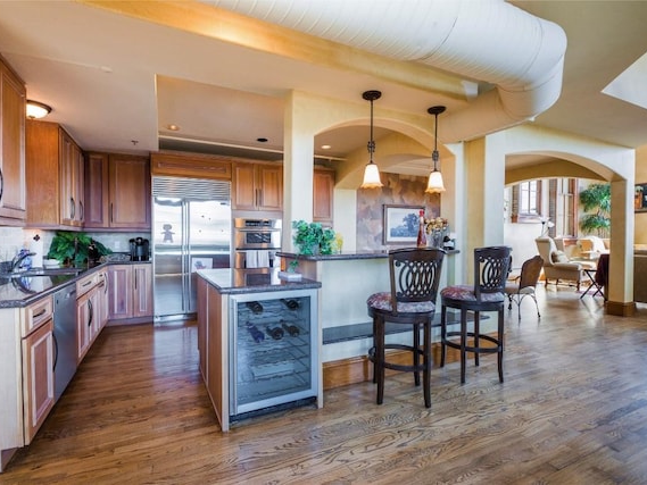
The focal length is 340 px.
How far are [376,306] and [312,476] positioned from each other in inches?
46.2

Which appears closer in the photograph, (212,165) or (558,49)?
(558,49)

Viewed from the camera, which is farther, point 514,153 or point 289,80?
point 514,153

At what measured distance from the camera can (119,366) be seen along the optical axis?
3112 millimetres

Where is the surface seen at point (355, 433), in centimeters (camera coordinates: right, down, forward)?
(19, 118, 211)

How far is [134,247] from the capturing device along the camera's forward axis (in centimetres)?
482

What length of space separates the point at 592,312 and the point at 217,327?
6.00 m

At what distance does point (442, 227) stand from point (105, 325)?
430 cm

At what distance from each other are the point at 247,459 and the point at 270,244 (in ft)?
11.9

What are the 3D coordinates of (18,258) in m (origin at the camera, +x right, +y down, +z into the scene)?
(-2.73, 0.14, 2.95)

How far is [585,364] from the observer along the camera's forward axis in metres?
3.32

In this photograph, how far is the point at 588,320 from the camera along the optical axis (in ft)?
16.4

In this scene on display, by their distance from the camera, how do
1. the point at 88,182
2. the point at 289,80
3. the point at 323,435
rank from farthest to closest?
1. the point at 88,182
2. the point at 289,80
3. the point at 323,435

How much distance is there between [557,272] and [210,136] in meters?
7.50

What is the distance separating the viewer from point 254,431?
6.92 feet

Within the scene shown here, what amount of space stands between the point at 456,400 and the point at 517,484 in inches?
34.0

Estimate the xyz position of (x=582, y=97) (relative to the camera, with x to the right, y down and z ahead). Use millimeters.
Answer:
(2583, -1454, 3489)

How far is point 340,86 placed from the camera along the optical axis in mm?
2742

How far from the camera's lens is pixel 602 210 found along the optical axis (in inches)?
413

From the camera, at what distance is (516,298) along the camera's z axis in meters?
6.92

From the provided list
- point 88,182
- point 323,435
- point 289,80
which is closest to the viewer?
point 323,435

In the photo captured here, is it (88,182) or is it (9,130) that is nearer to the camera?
(9,130)

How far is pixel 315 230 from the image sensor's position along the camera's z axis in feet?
8.65
